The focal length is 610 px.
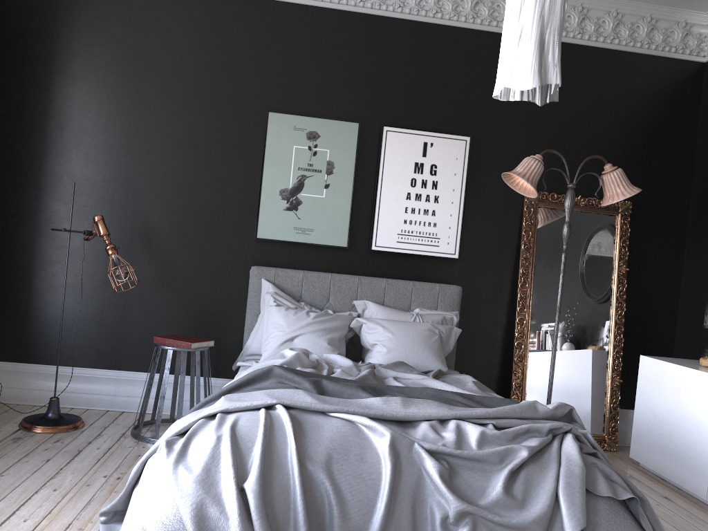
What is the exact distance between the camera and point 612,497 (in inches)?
105

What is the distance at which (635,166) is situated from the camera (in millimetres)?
5508

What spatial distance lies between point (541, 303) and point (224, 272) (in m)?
2.73

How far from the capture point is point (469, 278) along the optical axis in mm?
5366

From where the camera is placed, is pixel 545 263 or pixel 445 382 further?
pixel 545 263

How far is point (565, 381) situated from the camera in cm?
532

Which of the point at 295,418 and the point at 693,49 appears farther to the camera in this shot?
the point at 693,49

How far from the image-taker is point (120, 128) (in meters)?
5.01

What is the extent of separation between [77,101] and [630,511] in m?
4.81

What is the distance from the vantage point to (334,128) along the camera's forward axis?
5.15 m

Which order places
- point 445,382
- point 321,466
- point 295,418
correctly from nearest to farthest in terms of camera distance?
point 321,466 → point 295,418 → point 445,382

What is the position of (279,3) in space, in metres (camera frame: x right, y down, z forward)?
(-0.62, -2.30, 5.13)

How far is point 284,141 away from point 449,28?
174 cm

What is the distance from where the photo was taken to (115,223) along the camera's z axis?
198 inches

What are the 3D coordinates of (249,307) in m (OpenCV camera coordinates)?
(-0.86, 0.24, 5.02)

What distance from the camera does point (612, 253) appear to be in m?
5.44

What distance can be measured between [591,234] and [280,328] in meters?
2.90

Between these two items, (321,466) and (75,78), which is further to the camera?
(75,78)

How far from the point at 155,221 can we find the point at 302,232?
3.99 feet

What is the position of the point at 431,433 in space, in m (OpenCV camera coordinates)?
(0.35, 0.71, 2.78)

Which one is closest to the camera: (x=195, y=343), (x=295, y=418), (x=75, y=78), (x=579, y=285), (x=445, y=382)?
(x=295, y=418)

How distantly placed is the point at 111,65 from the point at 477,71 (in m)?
3.06

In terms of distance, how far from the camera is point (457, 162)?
5275 mm
